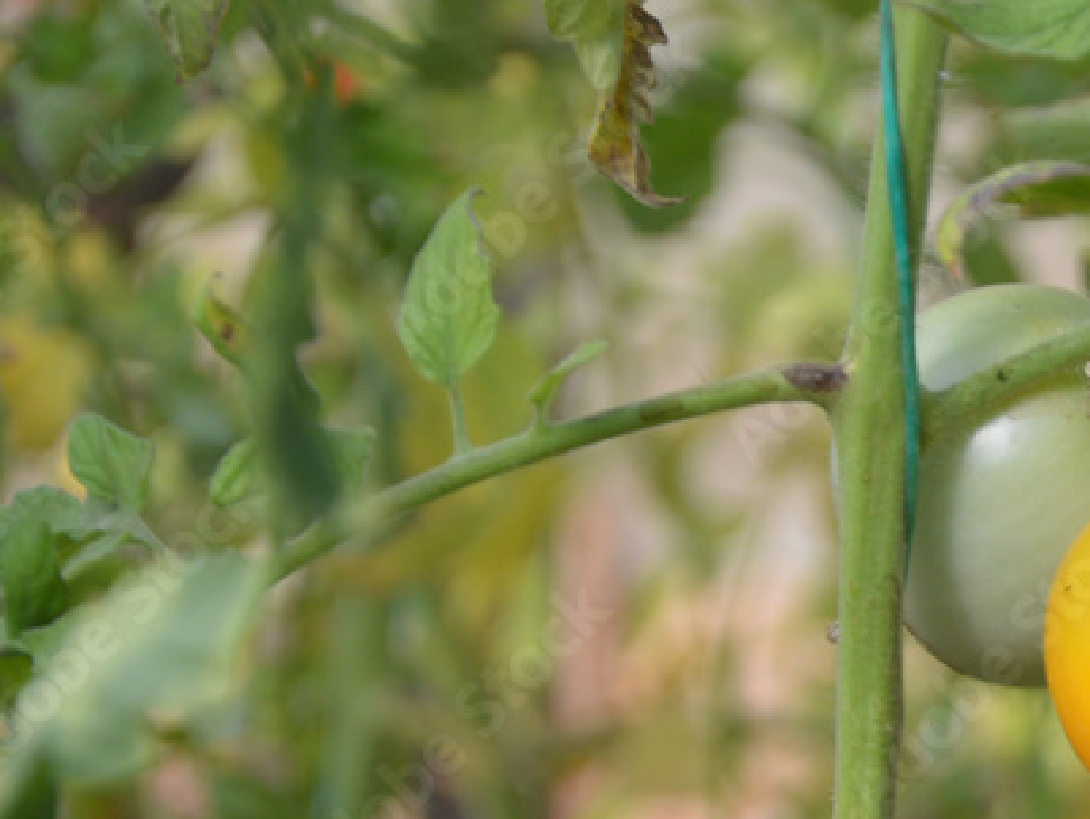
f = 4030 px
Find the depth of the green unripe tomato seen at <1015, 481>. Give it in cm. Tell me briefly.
Looks like 63.7 cm.
